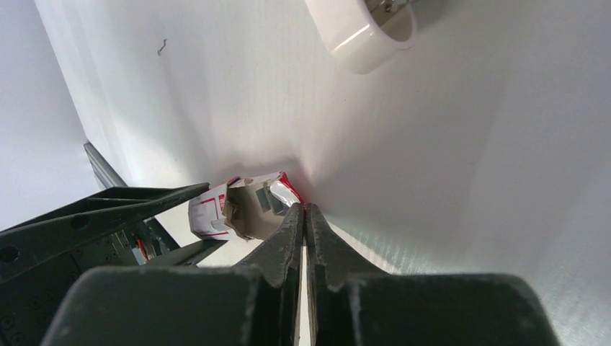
Could you estimate how far point (430, 127) is from the camera? No need to be exact.
10 cm
Please tell me the depth of the white stapler near (364, 29) as seen from the camera. No need to be exact.
8 cm
Please determine how far apart the white stapler near (364, 29) and point (34, 65) are. No need to be exact.
76 cm
Please compute the straight-line distance between point (430, 127) and point (400, 213). No need to be exact.
4 cm
